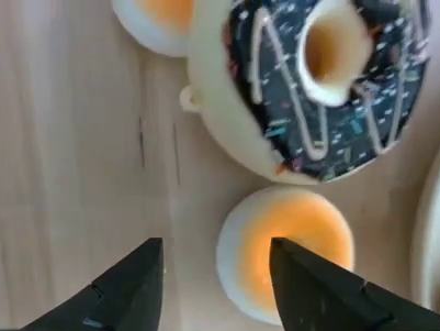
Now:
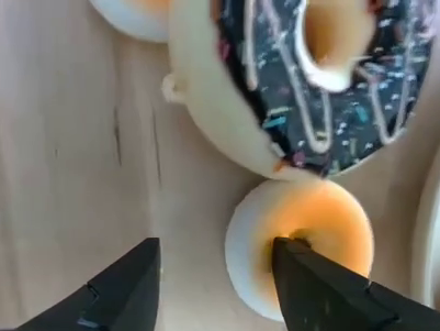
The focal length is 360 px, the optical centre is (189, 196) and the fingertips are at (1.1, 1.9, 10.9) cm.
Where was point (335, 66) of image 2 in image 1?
[333, 84]
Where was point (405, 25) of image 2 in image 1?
[399, 49]
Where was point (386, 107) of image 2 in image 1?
[380, 121]
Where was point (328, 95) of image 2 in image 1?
[326, 109]
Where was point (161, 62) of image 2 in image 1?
[181, 75]
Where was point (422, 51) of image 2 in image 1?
[416, 71]
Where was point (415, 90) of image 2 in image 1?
[408, 106]
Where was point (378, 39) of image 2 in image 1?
[374, 60]
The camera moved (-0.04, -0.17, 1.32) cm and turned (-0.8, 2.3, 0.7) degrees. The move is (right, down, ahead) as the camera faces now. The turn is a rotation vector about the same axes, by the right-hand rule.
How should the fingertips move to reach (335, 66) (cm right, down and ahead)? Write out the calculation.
Same point in image 1: (333, 84)
Lens distortion: small
With the camera's turn undone = (333, 84) rotated by (0.8, -2.3, -0.7) degrees = (316, 79)
Shift in x = 316 − 335 = -19 px
Pixels from centre = 316 − 189 = 127 px
Depth = (focal length × move right − pixels from centre × move ahead) ÷ shift = (360 × (-0.04) − 127 × 1.32) ÷ (-19) = (-14.4 − 167.64) ÷ (-19) = -182.04 ÷ (-19) = 9.6 cm
Right of the camera = (x − centre x) × depth ÷ focal length = (335 − 189) × 9.6 ÷ 360 = 3.9 cm
Down from the camera = (y − centre y) × depth ÷ focal length = (66 − 196) × 9.6 ÷ 360 = -3.5 cm
From the fingertips = (right, down, depth) − fingertips = (3.9, -3.5, 9.6) − (1.1, 1.9, 10.9) = (2.8, -5.4, -1.3) cm
Between the fingers? no
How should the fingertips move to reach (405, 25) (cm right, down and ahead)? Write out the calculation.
Same point in image 1: (399, 49)
Lens distortion: small
With the camera's turn undone = (399, 49) rotated by (0.8, -2.3, -0.7) degrees = (379, 44)
Shift in x = 379 − 405 = -26 px
Pixels from centre = 379 − 189 = 190 px
Depth = (focal length × move right − pixels from centre × move ahead) ÷ shift = (360 × (-0.04) − 190 × 1.32) ÷ (-26) = (-14.4 − 250.8) ÷ (-26) = -265.2 ÷ (-26) = 10.2 cm
Right of the camera = (x − centre x) × depth ÷ focal length = (405 − 189) × 10.2 ÷ 360 = 6.1 cm
Down from the camera = (y − centre y) × depth ÷ focal length = (25 − 196) × 10.2 ÷ 360 = -4.8 cm
From the fingertips = (right, down, depth) − fingertips = (6.1, -4.8, 10.2) − (1.1, 1.9, 10.9) = (5.0, -6.7, -0.7) cm
Between the fingers? no
